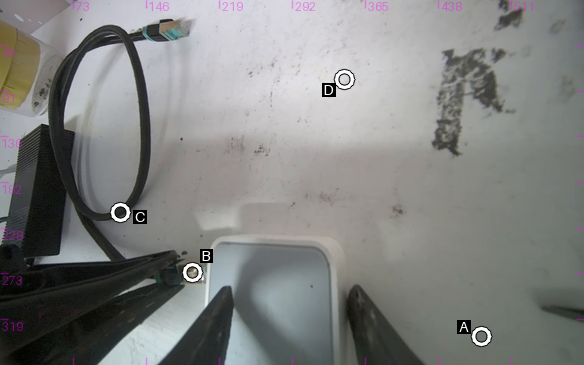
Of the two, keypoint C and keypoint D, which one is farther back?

Keypoint C is the farther one.

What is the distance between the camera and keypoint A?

About 78 mm.

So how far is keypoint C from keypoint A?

Around 247 mm.

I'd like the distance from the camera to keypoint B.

118 mm from the camera.

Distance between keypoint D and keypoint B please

~134 mm

